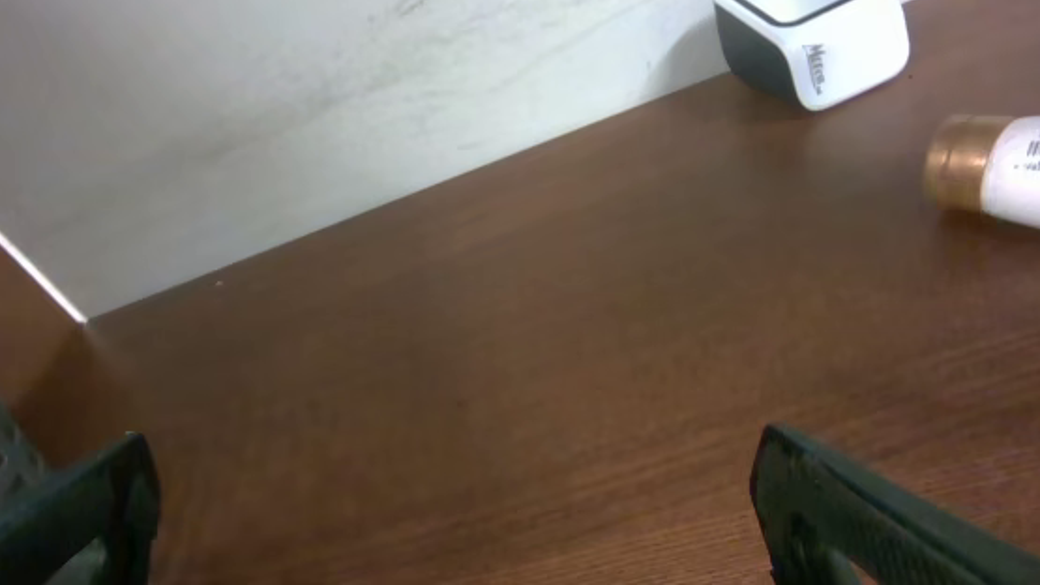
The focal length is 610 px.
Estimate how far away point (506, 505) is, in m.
0.285
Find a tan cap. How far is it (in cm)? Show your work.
Position in the image: (964, 141)
Endpoints: (945, 204), (977, 116)
Span in the image = √((977 - 945)² + (204 - 116)²) = 94 px
True span ≈ 4.6 cm
Depth = focal length × true span / span in the image = 610 × 4.6 / 94 = 29.9 cm
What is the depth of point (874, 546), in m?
0.070
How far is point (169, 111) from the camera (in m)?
0.597
